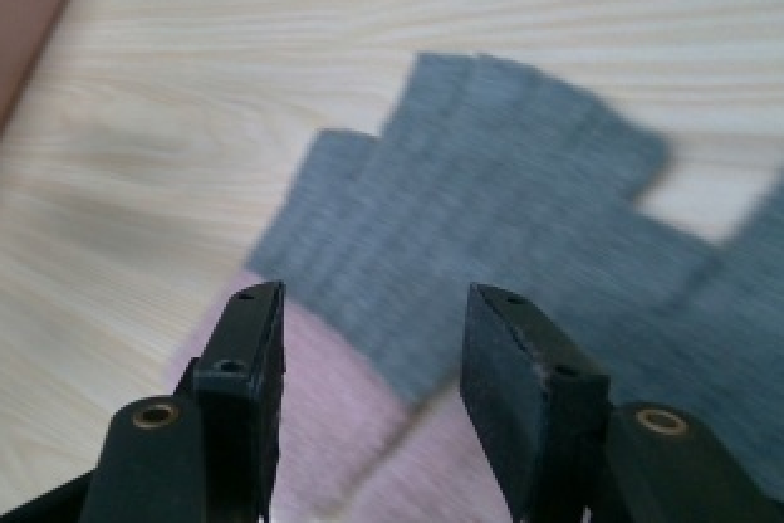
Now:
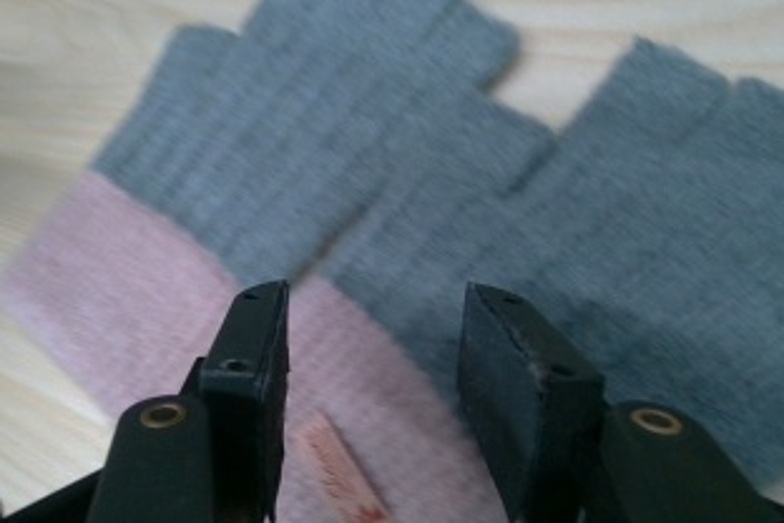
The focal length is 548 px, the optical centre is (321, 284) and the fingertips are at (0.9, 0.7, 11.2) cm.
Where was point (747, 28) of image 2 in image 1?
out of view
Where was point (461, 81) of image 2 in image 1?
[608, 191]
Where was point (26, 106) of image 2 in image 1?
[180, 201]
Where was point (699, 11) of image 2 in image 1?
out of view
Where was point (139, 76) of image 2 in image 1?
[284, 176]
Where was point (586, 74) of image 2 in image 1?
[747, 181]
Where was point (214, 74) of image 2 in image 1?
[357, 178]
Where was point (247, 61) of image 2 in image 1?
[388, 166]
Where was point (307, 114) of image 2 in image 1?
[451, 221]
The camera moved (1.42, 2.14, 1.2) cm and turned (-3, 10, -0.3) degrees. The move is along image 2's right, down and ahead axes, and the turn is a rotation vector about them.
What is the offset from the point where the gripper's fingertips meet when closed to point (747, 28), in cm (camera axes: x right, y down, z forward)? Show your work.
Match in image 1: out of view, so can't triangulate
Depth by eye ≈ 13.0 cm
Right of the camera = (x − centre x) × depth ÷ focal length = (747 − 321) × 13.0 ÷ 548 = 10.1 cm
Down from the camera = (y − centre y) × depth ÷ focal length = (28 − 284) × 13.0 ÷ 548 = -6.1 cm
Offset = (right, down, depth) − fingertips = (10.1, -6.1, 13.0) − (0.9, 0.7, 11.2) = (9.2, -6.8, 1.8) cm
Would the fingertips close on that exact spot? no
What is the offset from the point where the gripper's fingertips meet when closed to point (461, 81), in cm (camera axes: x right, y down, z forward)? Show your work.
Match in image 1: (608, 191)
Lens distortion: small
Corrected for the turn = (608, 191) rotated by (3, -10, 0.3) degrees = (498, 170)
Disparity in y = 170 − 81 = 89 px
Pixels from centre = 170 − 284 = -114 px
Depth = (focal length × move down − pixels from centre × move ahead) ÷ disparity = (548 × 2.14 − (-114) × 1.2) ÷ 89 = (1172.72 − (-136.8)) ÷ 89 = 1309.52 ÷ 89 = 14.7 cm
Right of the camera = (x − centre x) × depth ÷ focal length = (461 − 321) × 14.7 ÷ 548 = 3.8 cm
Down from the camera = (y − centre y) × depth ÷ focal length = (81 − 284) × 14.7 ÷ 548 = -5.4 cm
Offset = (right, down, depth) − fingertips = (3.8, -5.4, 14.7) − (0.9, 0.7, 11.2) = (2.9, -6.1, 3.5) cm
Would the fingertips close on that exact spot? no
